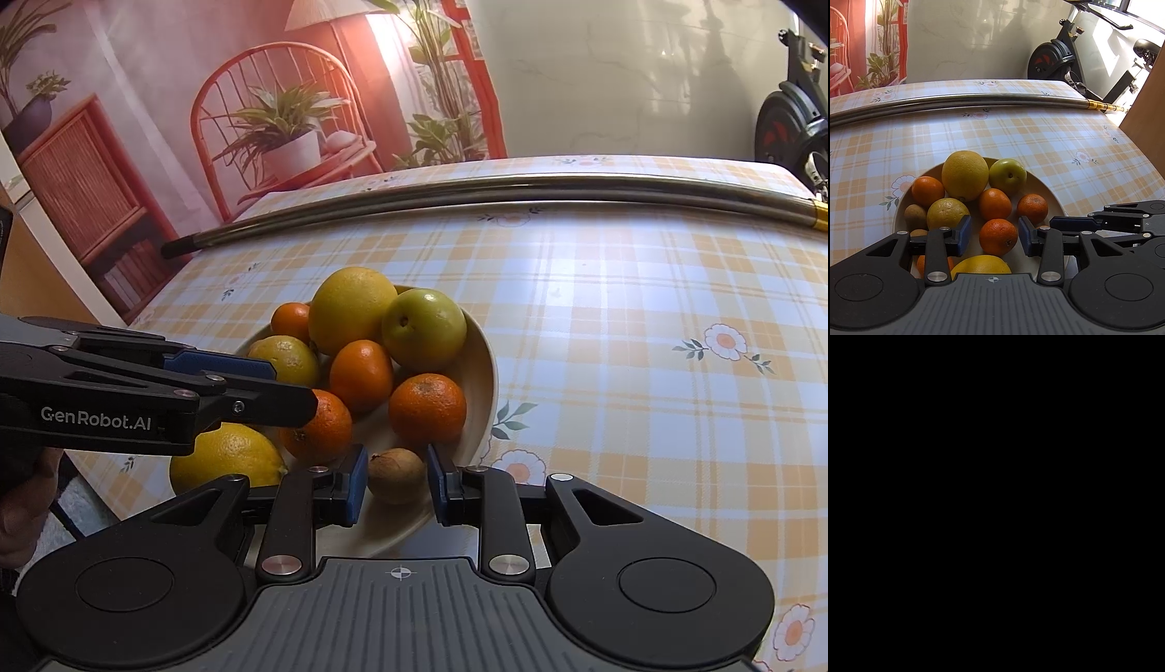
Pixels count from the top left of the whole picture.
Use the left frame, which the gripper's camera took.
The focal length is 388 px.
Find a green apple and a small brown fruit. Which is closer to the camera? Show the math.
Green apple: at (425, 328), depth ≈ 19.8 cm
Small brown fruit: at (397, 476), depth ≈ 13.6 cm
Comparison: 13.6 < 19.8
Closer to the camera: small brown fruit
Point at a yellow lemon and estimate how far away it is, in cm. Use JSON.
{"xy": [229, 461], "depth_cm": 16.9}
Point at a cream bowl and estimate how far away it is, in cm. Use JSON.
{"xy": [482, 373], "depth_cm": 19.2}
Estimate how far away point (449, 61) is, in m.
0.855
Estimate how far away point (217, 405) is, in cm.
12.2
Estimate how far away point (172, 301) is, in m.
0.465
